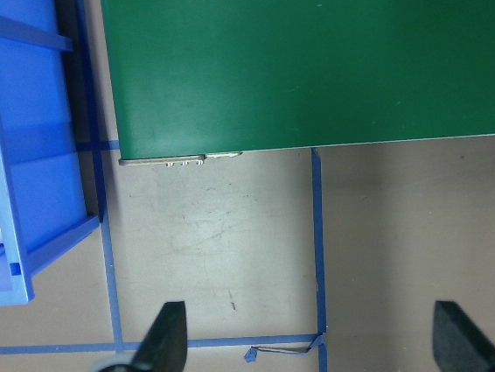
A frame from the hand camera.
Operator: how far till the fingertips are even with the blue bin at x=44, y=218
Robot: Something like 20.5 centimeters.
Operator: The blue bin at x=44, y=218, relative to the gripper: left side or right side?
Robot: Easy: left.
